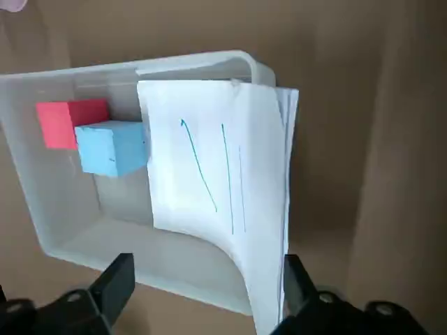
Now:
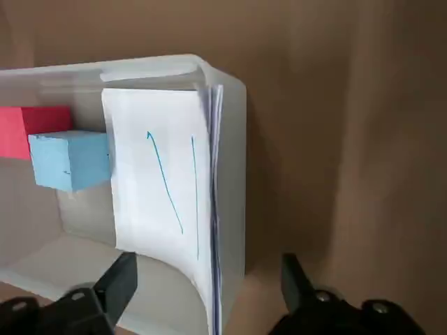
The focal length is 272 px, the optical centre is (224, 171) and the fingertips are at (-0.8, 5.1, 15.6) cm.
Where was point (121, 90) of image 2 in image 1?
[155, 81]
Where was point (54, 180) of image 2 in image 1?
[101, 167]
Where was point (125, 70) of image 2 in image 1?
[161, 66]
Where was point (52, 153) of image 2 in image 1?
[98, 143]
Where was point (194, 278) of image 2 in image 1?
[230, 252]
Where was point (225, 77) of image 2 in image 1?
[262, 68]
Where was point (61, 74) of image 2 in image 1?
[100, 72]
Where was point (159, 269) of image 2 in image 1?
[196, 244]
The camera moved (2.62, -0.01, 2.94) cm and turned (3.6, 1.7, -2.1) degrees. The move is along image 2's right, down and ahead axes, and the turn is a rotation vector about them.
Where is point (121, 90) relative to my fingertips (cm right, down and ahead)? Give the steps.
Same point in image 1: (155, 81)
Lens distortion: small
Corrected for the turn = (155, 81) rotated by (-3.6, -1.7, 2.1) degrees = (151, 96)
Parallax in x = 151 - 121 = 30 px
Pixels from centre = 151 - 224 = -73 px
Depth = (focal length * move right - pixels from centre * move ahead) / parallax = (272 * 2.62 - (-73) * 2.94) / 30 = (712.64 - (-214.62)) / 30 = 927.26 / 30 = 30.9 cm
Right of the camera = (x - centre x) * depth / focal length = (121 - 224) * 30.9 / 272 = -11.7 cm
Down from the camera = (y - centre y) * depth / focal length = (90 - 171) * 30.9 / 272 = -9.2 cm
Offset = (right, down, depth) - fingertips = (-11.7, -9.2, 30.9) - (-0.8, 5.1, 15.6) = (-10.9, -14.3, 15.3) cm
Would the fingertips close on that exact spot? no
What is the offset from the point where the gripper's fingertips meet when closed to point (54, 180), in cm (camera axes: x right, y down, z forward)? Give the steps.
Same point in image 1: (101, 167)
Lens distortion: small
Corrected for the turn = (101, 167) rotated by (-3.6, -1.7, 2.1) degrees = (91, 179)
Parallax in x = 91 - 54 = 37 px
Pixels from centre = 91 - 224 = -133 px
Depth = (focal length * move right - pixels from centre * move ahead) / parallax = (272 * 2.62 - (-133) * 2.94) / 37 = (712.64 - (-391.02)) / 37 = 1103.66 / 37 = 29.8 cm
Right of the camera ≈ -18.9 cm
Down from the camera ≈ 1.0 cm
Offset = (right, down, depth) - fingertips = (-18.9, 1.0, 29.8) - (-0.8, 5.1, 15.6) = (-18.1, -4.1, 14.2) cm
Would the fingertips close on that exact spot? no
